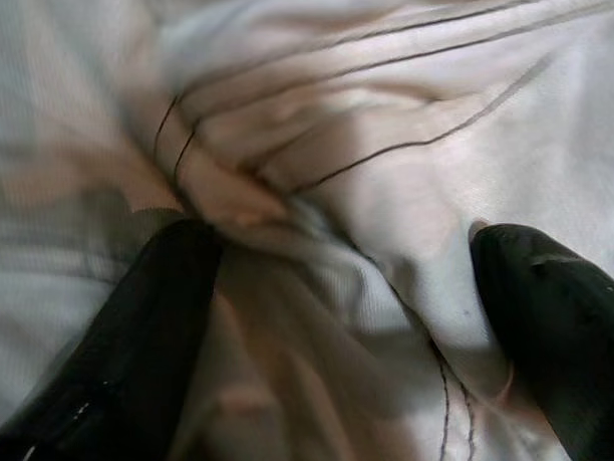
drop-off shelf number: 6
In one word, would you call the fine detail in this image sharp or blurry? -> Blurry
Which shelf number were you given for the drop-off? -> The drop-off shelf is number 6.
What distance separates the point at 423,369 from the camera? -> 9 centimeters.
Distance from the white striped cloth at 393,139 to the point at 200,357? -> 6 centimeters.
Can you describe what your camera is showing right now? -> Two black gripper fingers are over a crumpled, pale cloth with dark stitch-like lines running across it.
